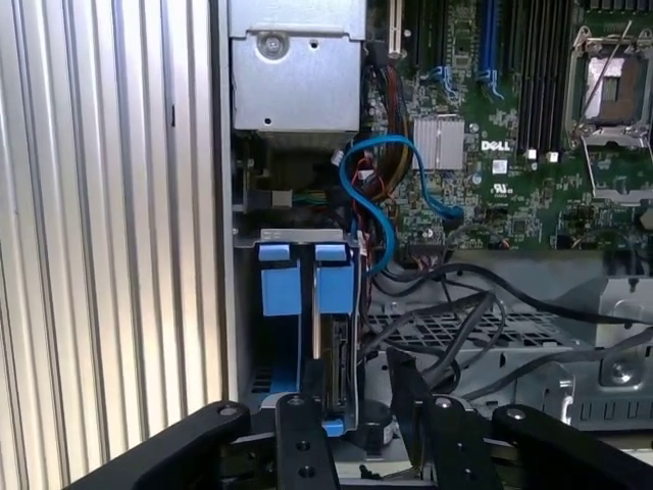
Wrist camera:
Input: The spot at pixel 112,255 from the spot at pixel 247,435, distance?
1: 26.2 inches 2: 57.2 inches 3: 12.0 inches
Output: 3
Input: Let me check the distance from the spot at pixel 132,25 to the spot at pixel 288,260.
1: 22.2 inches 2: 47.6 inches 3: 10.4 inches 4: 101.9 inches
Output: 3
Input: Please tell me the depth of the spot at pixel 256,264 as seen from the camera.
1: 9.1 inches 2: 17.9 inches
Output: 1
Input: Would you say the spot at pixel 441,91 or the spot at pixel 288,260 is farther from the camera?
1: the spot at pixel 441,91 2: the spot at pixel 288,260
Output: 1
